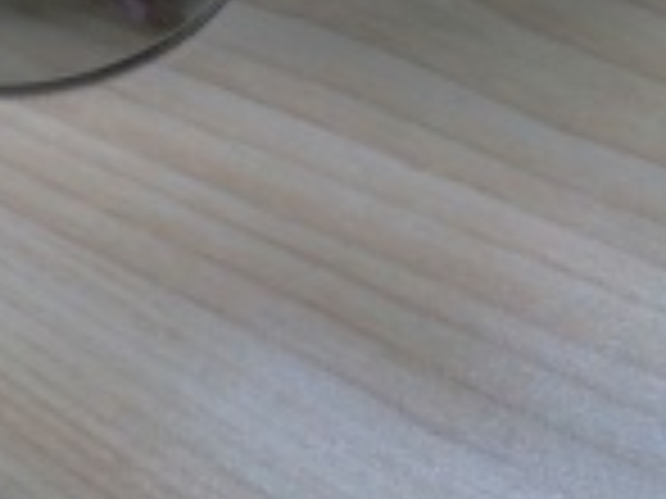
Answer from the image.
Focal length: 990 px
camera-nearest of the surface at (20,242) and the surface at (613,24) - the surface at (20,242)
range to the surface at (24,383) - 10 centimeters
the surface at (527,251) camera depth - 12 centimeters
depth of the surface at (265,106) - 13 centimeters
the surface at (618,365) range from camera - 11 centimeters
the surface at (391,215) observed depth - 12 centimeters
